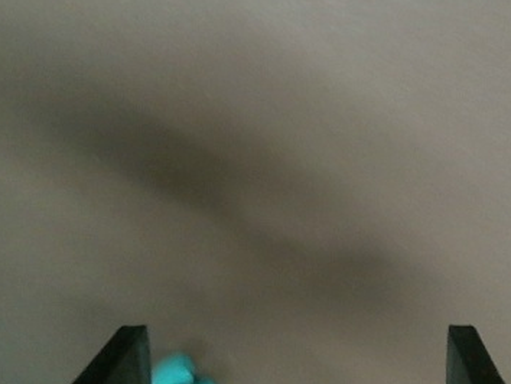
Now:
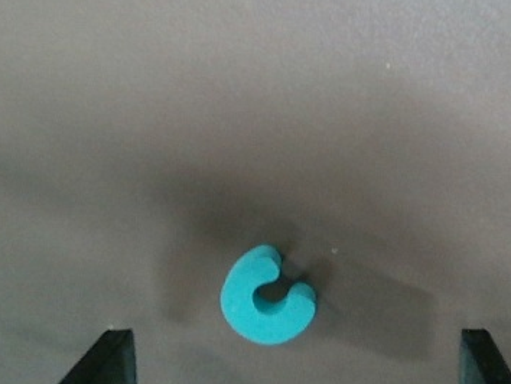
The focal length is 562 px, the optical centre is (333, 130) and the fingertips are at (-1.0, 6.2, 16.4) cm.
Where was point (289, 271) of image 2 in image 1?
[200, 373]
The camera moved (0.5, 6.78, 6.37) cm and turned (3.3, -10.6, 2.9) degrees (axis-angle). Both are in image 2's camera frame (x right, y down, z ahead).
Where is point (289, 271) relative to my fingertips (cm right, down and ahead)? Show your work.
Same point in image 1: (200, 373)
Lens distortion: small
Without the rotation = (200, 373) rotated by (-3.3, 10.6, -2.9) degrees = (317, 410)
Disparity in y = 410 - 271 = 139 px
Pixels from centre = 410 - 130 = 280 px
Depth = (focal length * move down - pixels from centre * move ahead) / disparity = (562 * 6.78 - 280 * 6.37) / 139 = (3810.36 - 1783.6) / 139 = 2026.76 / 139 = 14.6 cm
Right of the camera = (x - centre x) * depth / focal length = (289 - 333) * 14.6 / 562 = -1.1 cm
Down from the camera = (y - centre y) * depth / focal length = (271 - 130) * 14.6 / 562 = 3.7 cm
Offset = (right, down, depth) - fingertips = (-1.1, 3.7, 14.6) - (-1.0, 6.2, 16.4) = (-0.1, -2.5, -1.8) cm
If I closed now, would that point be between the fingertips? no
